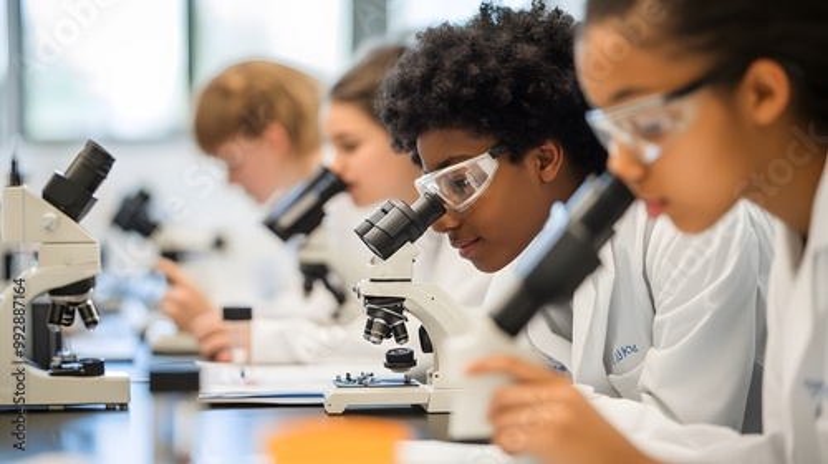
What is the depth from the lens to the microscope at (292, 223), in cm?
296.9
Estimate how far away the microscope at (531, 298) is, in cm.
124.2
